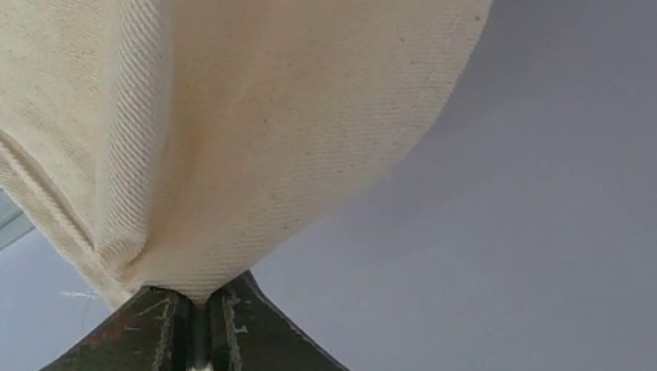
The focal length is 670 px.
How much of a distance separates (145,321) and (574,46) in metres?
0.108

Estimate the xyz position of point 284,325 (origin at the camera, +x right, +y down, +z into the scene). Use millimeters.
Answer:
(-6, 19, 94)

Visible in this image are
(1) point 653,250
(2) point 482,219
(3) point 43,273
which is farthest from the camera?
(3) point 43,273

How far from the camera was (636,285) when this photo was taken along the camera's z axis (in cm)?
13.5

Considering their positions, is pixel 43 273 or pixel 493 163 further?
pixel 43 273

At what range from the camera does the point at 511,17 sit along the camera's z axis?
0.160 meters

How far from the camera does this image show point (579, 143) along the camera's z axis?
145 millimetres

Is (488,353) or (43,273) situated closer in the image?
(488,353)

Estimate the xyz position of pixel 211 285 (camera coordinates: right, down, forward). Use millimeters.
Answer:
(-20, 16, 109)

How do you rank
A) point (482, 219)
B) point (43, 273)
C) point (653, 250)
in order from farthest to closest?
point (43, 273) > point (482, 219) > point (653, 250)

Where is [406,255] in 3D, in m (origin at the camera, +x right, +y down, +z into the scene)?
(0.018, 0.017, 0.170)

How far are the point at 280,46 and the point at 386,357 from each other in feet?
0.267

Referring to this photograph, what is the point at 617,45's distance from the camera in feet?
0.470

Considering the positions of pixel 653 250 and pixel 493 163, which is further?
pixel 493 163

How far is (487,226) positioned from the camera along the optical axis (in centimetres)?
15.7

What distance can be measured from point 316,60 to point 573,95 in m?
0.054

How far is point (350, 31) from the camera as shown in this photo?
0.457 feet

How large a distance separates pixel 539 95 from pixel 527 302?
0.045 meters

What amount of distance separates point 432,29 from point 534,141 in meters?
0.034

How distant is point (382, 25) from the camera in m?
0.140

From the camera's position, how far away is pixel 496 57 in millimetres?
161

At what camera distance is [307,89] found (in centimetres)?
14.1
